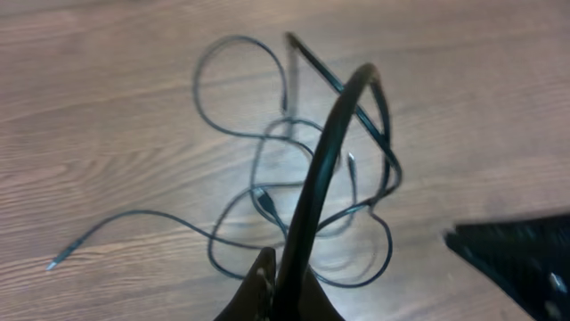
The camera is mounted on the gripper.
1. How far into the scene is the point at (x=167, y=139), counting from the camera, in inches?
~17.0 in
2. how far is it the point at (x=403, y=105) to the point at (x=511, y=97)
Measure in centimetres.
~18.1 cm
